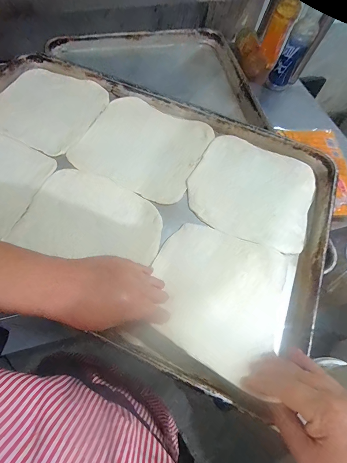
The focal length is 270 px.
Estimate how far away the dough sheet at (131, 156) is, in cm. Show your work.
Endpoints: (72, 145), (184, 194)
Physical size: about 20.8 cm
Apparent size = sqrt((184 - 72)^2 + (194 - 145)^2) = 122 px
Distance = focal length * physical size / apparent size = 270 * 20.8 / 122 = 46.0 cm
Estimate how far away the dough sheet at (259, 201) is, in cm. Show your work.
Endpoints: (187, 178), (307, 222)
Physical size: about 20.1 cm
Apparent size = sqrt((307 - 187)^2 + (222 - 178)^2) = 128 px
Distance = focal length * physical size / apparent size = 270 * 20.1 / 128 = 42.4 cm
